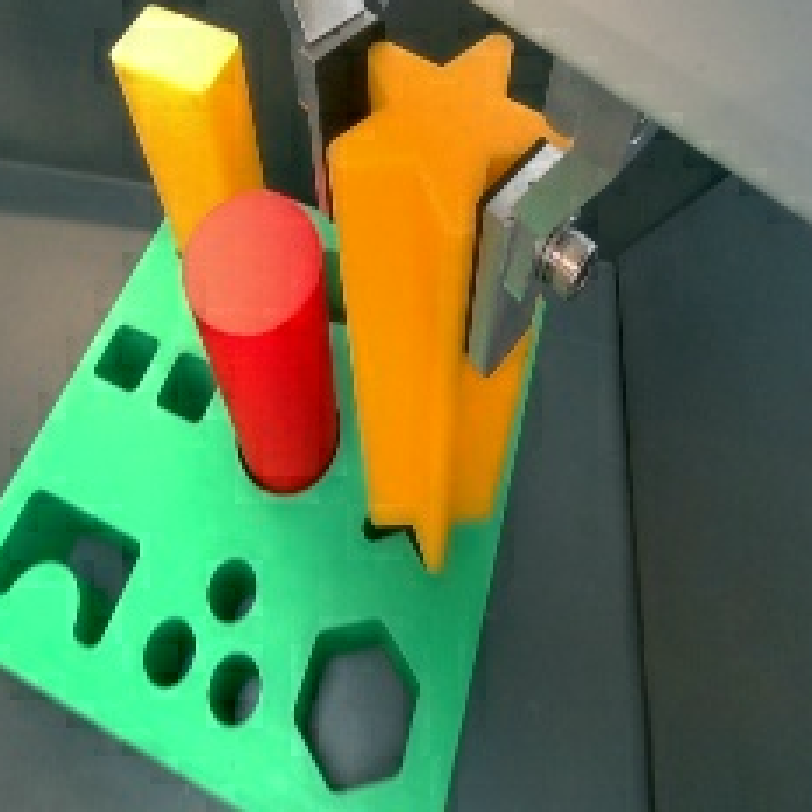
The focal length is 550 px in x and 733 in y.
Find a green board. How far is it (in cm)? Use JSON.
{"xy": [166, 565], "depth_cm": 25.1}
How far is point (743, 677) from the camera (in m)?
0.246
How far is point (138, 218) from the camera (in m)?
0.399
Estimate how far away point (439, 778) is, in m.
0.220
